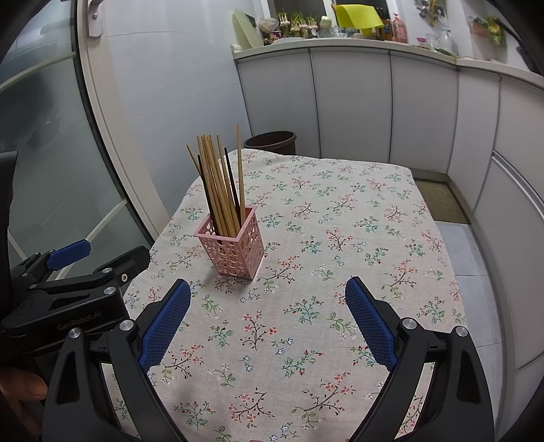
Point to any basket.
(231, 248)

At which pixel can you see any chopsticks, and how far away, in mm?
(221, 184), 323mm

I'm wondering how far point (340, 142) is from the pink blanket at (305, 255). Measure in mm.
The camera can't see the pink blanket from here.

